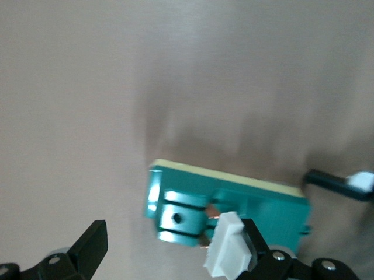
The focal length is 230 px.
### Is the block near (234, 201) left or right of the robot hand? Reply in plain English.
Relative to my fingers, the block near (234, 201) is on my right.

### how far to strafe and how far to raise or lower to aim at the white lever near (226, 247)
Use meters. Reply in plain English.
The lateral and vertical move bringing the gripper in line with the white lever near (226, 247) is 0.034 m to the right and 0.002 m down.

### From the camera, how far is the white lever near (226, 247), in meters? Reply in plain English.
In this image, the depth of the white lever near (226, 247) is roughly 0.135 m.

